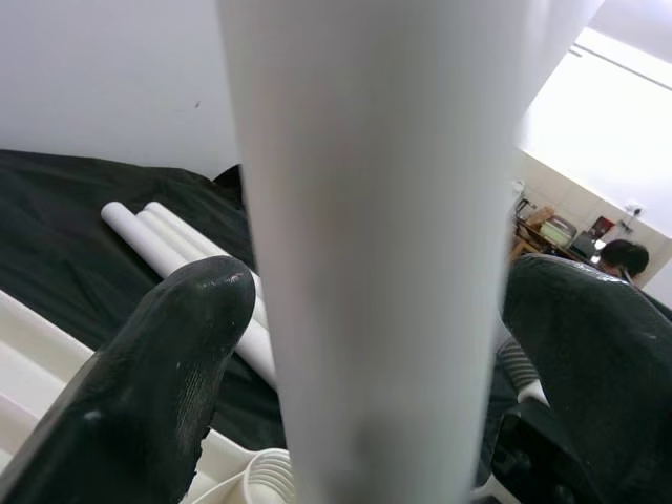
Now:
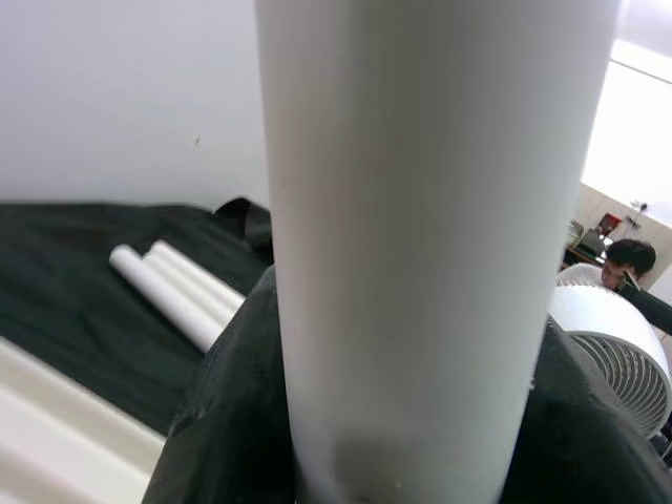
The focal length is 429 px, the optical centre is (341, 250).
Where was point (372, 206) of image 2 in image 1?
out of view
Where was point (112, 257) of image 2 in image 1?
[104, 212]
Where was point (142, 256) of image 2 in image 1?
[136, 214]
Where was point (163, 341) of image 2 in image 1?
hidden
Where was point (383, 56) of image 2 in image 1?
out of view
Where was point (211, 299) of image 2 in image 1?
hidden
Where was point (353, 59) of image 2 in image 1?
out of view
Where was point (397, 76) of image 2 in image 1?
out of view
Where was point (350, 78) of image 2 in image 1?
out of view
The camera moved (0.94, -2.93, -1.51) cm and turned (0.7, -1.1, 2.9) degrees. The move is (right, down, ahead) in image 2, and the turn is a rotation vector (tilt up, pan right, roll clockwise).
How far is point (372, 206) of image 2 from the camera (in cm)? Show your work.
In image 1: out of view, so can't triangulate
Depth ≈ 5.7 cm
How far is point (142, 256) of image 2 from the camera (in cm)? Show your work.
In image 1: (136, 214)
Lens distortion: small
Without the rotation = (136, 214) rotated by (-0.7, 1.1, -2.9) degrees = (145, 230)
Disparity in y = 230 - 256 = -26 px
Pixels from centre = 230 - 250 = -20 px
Depth = (focal length * move down - pixels from centre * move ahead) / disparity = (429 * (-2.93) - (-20) * (-1.51)) / (-26) = (-1256.97 - 30.2) / (-26) = -1287.17 / (-26) = 49.5 cm
